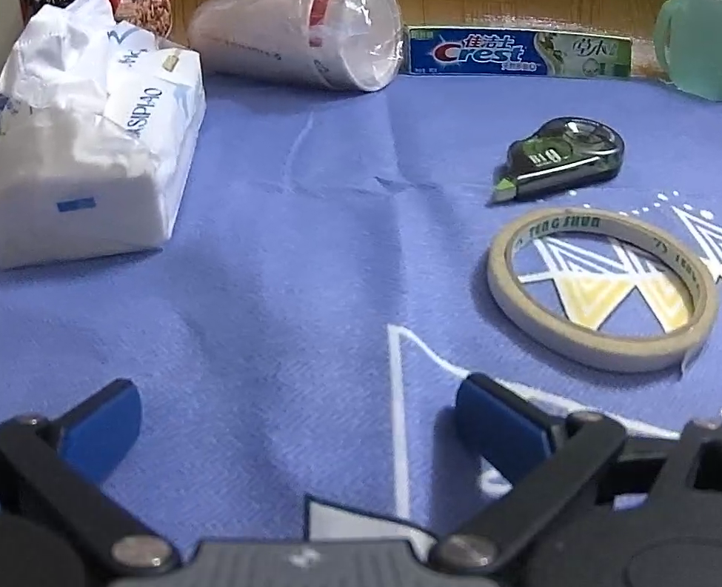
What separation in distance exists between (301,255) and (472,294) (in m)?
0.067

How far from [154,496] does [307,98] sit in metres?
0.295

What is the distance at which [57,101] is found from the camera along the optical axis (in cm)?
18.4

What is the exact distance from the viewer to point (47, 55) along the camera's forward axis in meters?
0.178

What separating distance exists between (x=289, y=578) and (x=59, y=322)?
16.7 centimetres

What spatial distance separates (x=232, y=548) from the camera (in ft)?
0.193

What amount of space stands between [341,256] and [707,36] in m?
0.403

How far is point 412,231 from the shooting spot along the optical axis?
0.225m

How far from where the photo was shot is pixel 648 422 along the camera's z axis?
15.0cm

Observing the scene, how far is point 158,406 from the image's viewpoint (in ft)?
0.516

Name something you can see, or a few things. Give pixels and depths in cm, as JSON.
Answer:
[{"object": "white tissue pack", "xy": [92, 164], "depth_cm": 19.1}, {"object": "tape roll", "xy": [603, 290], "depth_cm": 19.5}, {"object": "blue tablecloth", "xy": [292, 268], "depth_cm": 20.7}, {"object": "toothpaste box", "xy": [514, 53], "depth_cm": 41.1}, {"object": "green mug", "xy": [706, 35], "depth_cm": 36.8}]

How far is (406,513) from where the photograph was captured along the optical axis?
0.427 feet

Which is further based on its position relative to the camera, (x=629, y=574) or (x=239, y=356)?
(x=239, y=356)

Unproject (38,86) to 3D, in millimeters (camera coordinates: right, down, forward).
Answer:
(-124, -80, 177)

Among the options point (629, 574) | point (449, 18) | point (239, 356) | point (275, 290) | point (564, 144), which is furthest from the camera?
point (449, 18)

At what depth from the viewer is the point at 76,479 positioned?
7.4cm

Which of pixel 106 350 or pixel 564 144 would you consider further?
pixel 564 144

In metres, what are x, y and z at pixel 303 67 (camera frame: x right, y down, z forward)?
(-0.037, -0.155, 0.356)
